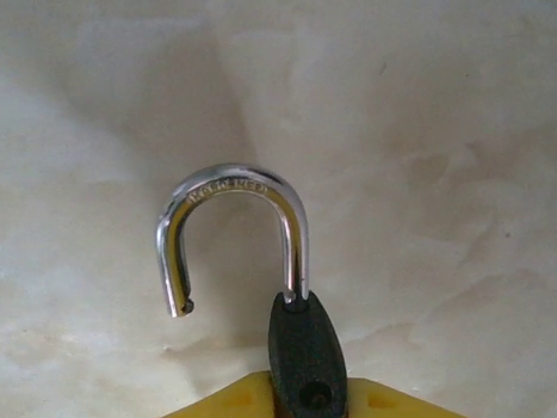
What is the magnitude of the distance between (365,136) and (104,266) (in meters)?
0.058

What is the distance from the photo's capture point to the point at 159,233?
0.085 m

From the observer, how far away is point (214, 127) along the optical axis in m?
0.089

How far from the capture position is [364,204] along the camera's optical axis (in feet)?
0.321

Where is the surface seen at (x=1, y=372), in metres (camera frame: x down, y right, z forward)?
(0.034, -0.057, 0.099)

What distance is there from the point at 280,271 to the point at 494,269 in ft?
0.166

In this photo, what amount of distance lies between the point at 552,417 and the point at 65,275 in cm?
13.1

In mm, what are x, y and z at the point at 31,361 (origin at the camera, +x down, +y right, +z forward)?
(32, -51, 99)

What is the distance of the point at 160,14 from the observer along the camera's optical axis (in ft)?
0.271

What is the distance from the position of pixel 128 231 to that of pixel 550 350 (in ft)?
0.355

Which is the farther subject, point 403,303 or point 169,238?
point 403,303

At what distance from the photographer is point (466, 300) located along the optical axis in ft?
0.356

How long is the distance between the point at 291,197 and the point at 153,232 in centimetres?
2.9

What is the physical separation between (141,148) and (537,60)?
3.17 inches

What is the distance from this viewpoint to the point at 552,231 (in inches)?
4.17

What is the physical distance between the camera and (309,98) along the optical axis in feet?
0.295

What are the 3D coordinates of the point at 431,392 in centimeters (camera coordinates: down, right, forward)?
(4.7, 3.9, 11.6)

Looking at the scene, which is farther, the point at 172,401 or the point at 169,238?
the point at 172,401

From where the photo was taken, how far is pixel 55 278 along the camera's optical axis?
0.309 ft

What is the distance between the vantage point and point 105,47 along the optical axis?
0.273 feet
